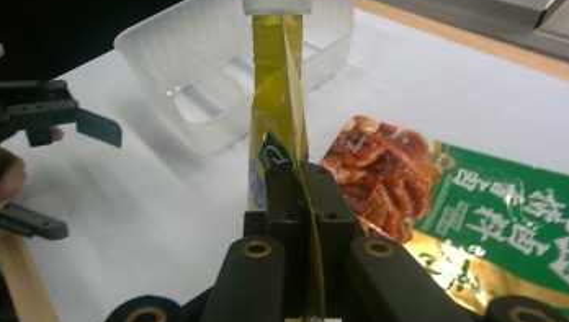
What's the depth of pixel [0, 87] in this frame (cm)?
~25.3cm
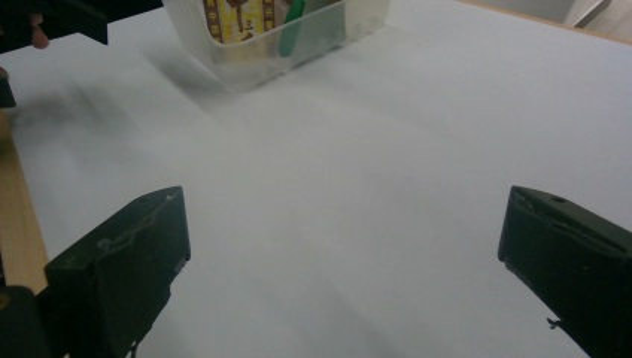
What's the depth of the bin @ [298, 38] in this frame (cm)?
~30.7cm
